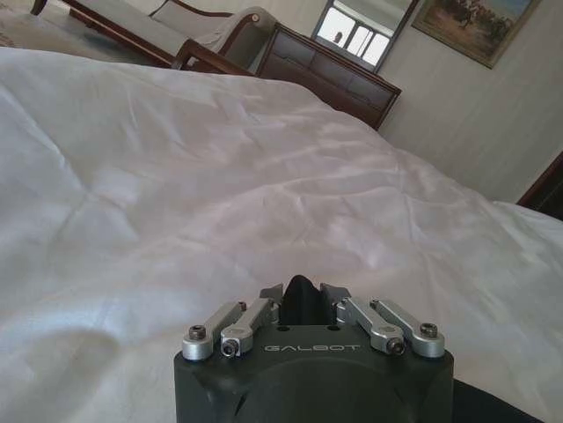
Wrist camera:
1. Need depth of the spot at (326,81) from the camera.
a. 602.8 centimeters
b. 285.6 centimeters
b.
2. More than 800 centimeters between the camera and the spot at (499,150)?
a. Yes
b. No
b.
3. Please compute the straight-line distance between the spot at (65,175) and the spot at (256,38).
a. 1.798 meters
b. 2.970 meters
b.
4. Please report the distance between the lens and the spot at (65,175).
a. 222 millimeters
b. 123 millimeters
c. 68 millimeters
a.
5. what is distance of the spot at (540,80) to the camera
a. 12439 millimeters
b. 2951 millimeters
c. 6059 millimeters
b.
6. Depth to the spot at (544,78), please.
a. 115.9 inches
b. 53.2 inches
a.
